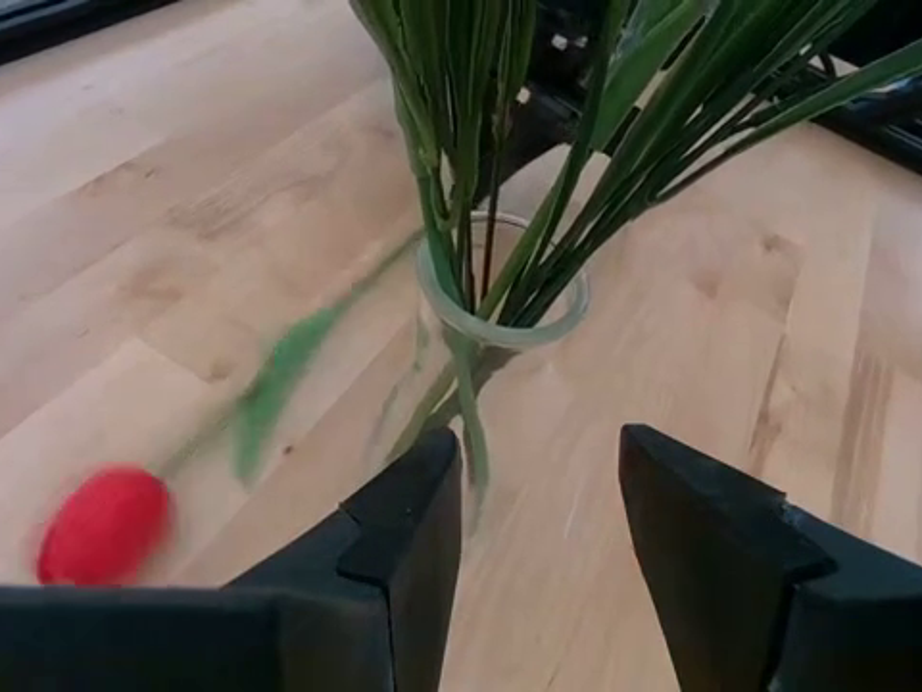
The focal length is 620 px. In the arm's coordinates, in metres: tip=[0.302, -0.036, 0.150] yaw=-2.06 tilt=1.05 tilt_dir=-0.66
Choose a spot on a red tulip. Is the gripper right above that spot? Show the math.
Red tulip: at (110, 525)
Where the gripper would land: (389, 665)
Error right in the image ≈ -0.108 m
Error up in the image ≈ 0.039 m
Image right, in the arm's axes = (cos(yaw), sin(yaw)) = (cos(-2.06), sin(-2.06)) = (-0.470, -0.883)
Image up, in the arm's axes = (-sin(yaw), cos(yaw)) = (0.883, -0.470)
Move = error right · image right + error up · image up = -0.108 · (-0.470, -0.883) + 0.039 · (0.883, -0.470) = (0.085, 0.077) m
Goal = tip + move = (0.302, -0.036) + (0.085, 0.077) = (0.387, 0.041) m
Length of the move = √(0.085² + 0.077²) = 0.115 m
Lined up (within 0.02 m)? 0.115 ≥ 0.02, so no
